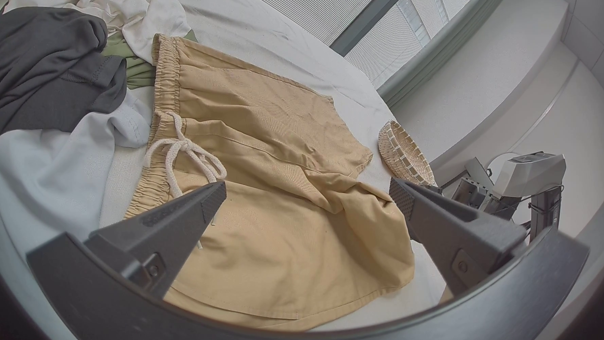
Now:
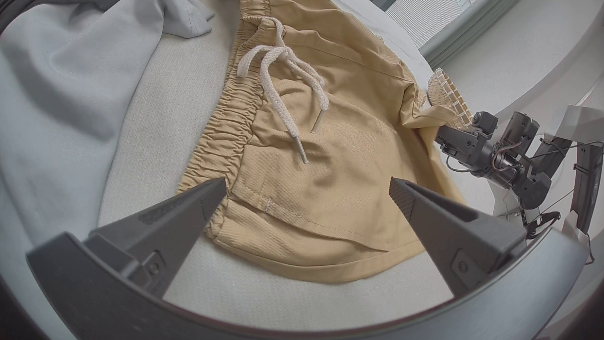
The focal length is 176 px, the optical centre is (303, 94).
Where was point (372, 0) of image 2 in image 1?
[332, 45]
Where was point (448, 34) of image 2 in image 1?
[405, 73]
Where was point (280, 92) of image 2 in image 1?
hidden
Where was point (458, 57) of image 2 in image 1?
[416, 94]
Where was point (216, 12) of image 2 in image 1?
hidden
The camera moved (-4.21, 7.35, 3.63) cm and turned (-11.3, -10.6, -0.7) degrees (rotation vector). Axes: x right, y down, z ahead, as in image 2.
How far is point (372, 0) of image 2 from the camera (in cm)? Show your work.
Same point in image 1: (332, 45)
Lens distortion: too large to triangulate
Depth by eye ≈ 125.4 cm
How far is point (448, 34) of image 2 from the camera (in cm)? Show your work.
Same point in image 1: (405, 73)
Lens distortion: too large to triangulate
Depth by eye ≈ 129.1 cm
